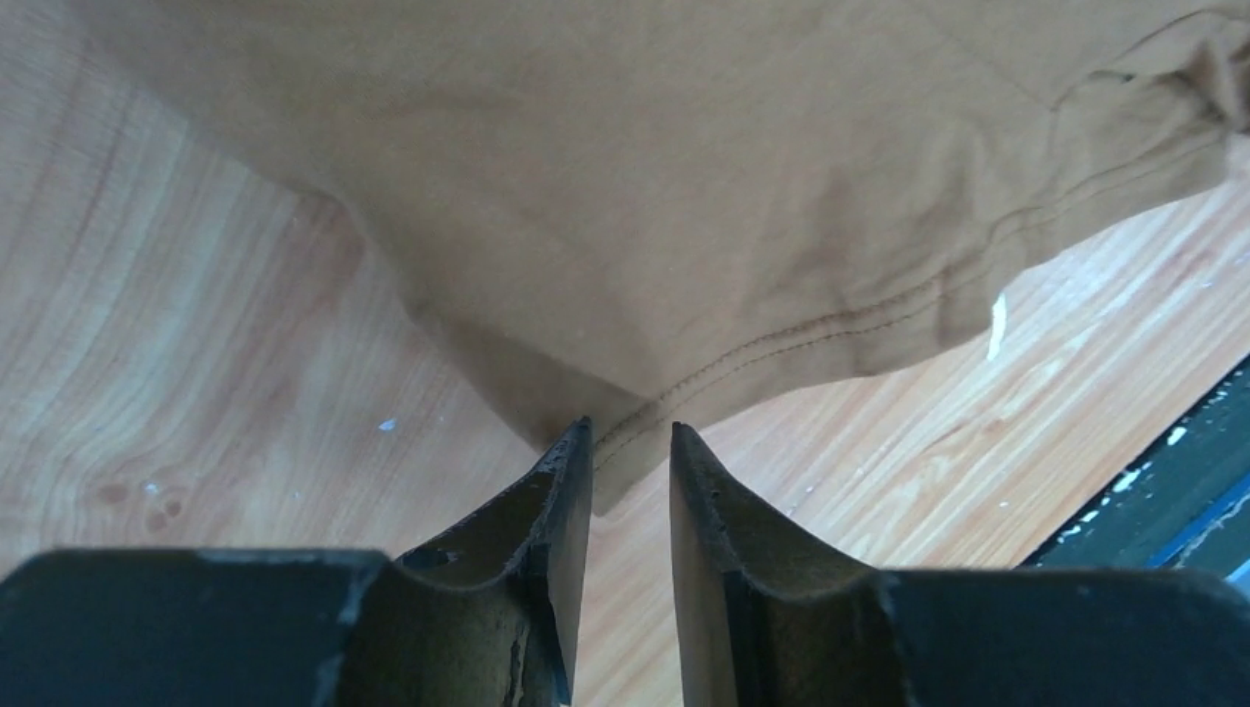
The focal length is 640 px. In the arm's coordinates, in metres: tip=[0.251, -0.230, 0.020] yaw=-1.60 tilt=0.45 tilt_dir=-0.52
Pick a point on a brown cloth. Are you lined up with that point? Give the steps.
Brown cloth: pixel (705, 202)
Spot straight below the gripper: (622, 414)
Gap right in the picture ≈ 0.018 m
Gap up in the picture ≈ 0.052 m
Picture right, in the arm's axes = (cos(yaw), sin(yaw)) = (cos(-1.60), sin(-1.60)) = (-0.029, -1.000)
Picture up, in the arm's axes = (-sin(yaw), cos(yaw)) = (1.000, -0.029)
Move = gap right * picture right + gap up * picture up = 0.018 * (-0.029, -1.000) + 0.052 * (1.000, -0.029) = (0.051, -0.020) m
New position = tip + move = (0.251, -0.230) + (0.051, -0.020) = (0.302, -0.250) m
Distance to move = sqrt(0.051^2 + (-0.020)^2) = 0.055 m
Lined up (within 0.02 m)? 0.055 >= 0.02, so no
